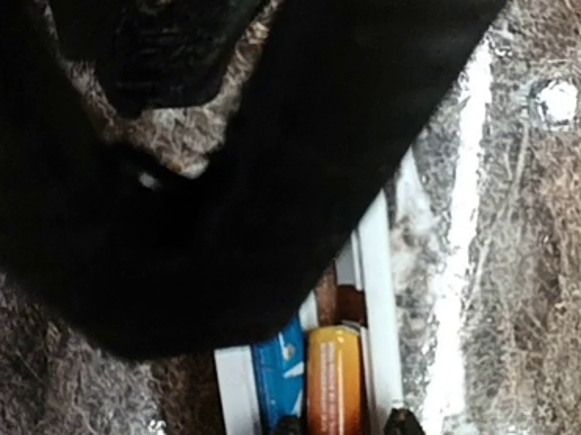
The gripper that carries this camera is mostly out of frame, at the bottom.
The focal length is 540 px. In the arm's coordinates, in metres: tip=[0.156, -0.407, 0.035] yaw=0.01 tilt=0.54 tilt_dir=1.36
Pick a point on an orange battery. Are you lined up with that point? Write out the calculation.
Orange battery: at (335, 393)
Spot straight below the gripper: (333, 394)
Offset right in the image ≈ -0.003 m
Offset up in the image ≈ 0.010 m
Image right, in the arm's axes = (cos(yaw), sin(yaw)) = (cos(0.01), sin(0.01)) = (1.000, 0.010)
Image up, in the arm's axes = (-sin(yaw), cos(yaw)) = (-0.010, 1.000)
Move = offset right * image right + offset up * image up = -0.003 * (1.000, 0.010) + 0.010 * (-0.010, 1.000) = (-0.003, 0.010) m
New position = tip + move = (0.156, -0.407) + (-0.003, 0.010) = (0.153, -0.397) m
Length of the move = sqrt((-0.003)^2 + 0.010^2) = 0.010 m
Lined up (within 0.02 m)? 0.010 < 0.02, so yes
